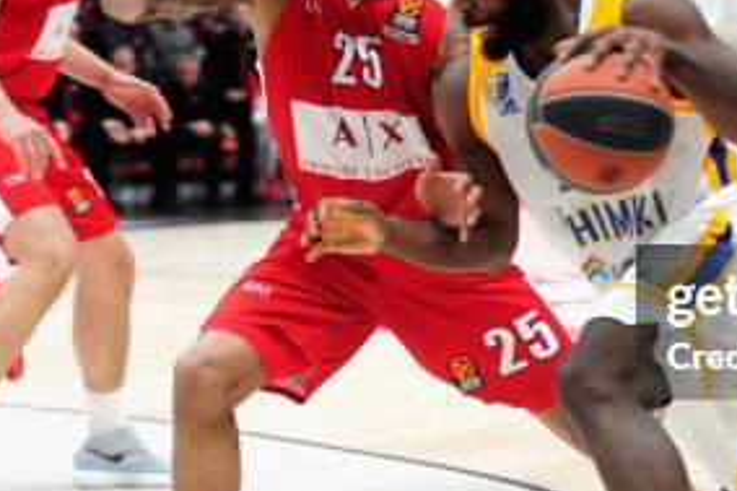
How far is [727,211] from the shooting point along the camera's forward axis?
4.15 metres

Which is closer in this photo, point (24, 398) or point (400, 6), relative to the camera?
point (400, 6)

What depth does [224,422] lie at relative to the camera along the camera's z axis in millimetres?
4414

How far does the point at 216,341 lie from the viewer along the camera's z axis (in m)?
4.47

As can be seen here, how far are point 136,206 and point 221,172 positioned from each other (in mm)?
613

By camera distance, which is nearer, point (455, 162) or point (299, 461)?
point (455, 162)

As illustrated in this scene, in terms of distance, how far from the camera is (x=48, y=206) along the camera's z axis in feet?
20.2

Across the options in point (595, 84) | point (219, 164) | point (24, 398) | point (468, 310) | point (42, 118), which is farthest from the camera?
point (219, 164)

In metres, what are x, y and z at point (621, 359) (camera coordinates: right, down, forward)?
(0.44, 0.20, 3.97)

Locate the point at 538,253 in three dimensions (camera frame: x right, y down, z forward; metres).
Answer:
(0.89, 0.04, 12.15)

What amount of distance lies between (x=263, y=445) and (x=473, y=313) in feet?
7.58

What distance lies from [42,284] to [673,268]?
244 centimetres

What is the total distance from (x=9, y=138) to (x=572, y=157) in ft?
6.72

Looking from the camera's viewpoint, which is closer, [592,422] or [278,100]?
[592,422]

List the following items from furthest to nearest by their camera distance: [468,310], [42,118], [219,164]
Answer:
[219,164], [42,118], [468,310]

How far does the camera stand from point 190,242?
1318cm

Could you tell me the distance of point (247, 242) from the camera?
13.1 metres

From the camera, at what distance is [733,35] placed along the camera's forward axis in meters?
5.63

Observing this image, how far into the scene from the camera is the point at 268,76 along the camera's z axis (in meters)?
4.90

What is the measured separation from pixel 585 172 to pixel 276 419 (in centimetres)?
376

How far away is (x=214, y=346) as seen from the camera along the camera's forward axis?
175 inches

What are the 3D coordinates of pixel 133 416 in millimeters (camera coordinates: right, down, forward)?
(-747, 545, 7448)

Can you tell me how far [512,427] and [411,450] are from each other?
0.44m
